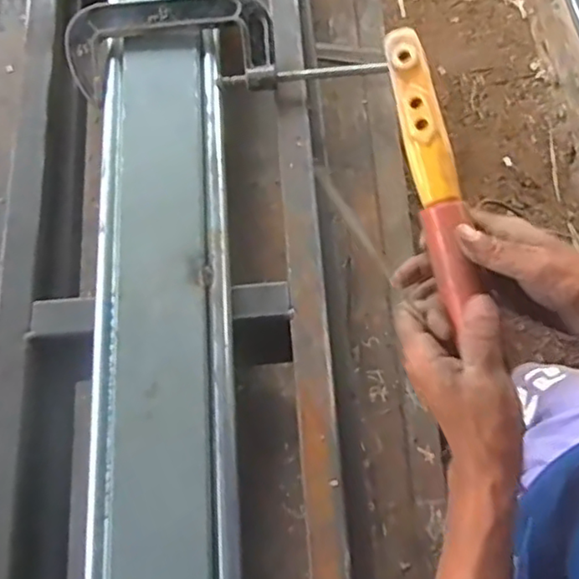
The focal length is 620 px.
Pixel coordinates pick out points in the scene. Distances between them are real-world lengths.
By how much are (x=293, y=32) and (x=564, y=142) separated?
1.15 meters

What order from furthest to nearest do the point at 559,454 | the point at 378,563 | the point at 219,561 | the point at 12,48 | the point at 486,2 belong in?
the point at 486,2 → the point at 12,48 → the point at 378,563 → the point at 559,454 → the point at 219,561

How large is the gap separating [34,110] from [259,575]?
0.58 meters

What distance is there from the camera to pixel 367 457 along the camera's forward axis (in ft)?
2.51

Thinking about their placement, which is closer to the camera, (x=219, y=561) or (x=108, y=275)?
(x=219, y=561)

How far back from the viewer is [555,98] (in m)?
1.67

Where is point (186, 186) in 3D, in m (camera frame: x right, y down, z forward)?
(-0.112, -0.115, 0.674)

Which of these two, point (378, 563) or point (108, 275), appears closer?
point (108, 275)

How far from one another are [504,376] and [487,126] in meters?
1.45

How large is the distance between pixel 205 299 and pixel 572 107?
1322mm

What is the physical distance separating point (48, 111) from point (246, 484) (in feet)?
1.63

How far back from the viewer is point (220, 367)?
63.1cm

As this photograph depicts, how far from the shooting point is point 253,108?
846 mm

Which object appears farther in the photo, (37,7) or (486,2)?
(486,2)

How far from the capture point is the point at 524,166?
1.64m

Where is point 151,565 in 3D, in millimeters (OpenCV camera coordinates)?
(-121, 239, 593)

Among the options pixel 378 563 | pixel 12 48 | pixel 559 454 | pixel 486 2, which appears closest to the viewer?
pixel 559 454

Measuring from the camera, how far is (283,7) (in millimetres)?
760

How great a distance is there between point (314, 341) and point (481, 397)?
268 mm

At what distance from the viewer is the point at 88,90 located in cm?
71.6

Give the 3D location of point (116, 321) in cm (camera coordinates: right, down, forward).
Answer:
(-17.4, 2.9, 64.6)

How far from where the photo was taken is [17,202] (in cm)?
70.8

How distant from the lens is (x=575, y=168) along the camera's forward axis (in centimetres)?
159.3
